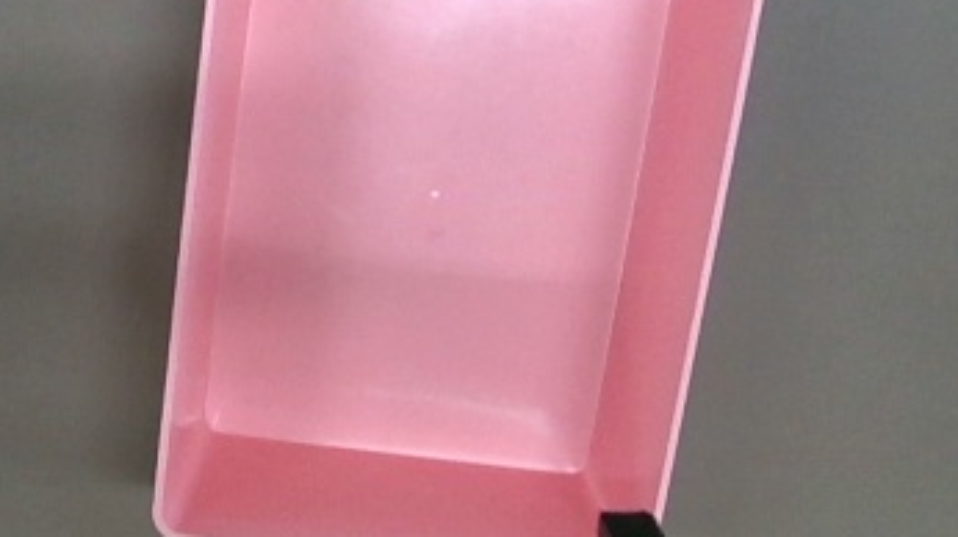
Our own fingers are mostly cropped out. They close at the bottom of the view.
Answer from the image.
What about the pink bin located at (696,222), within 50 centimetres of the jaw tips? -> Yes
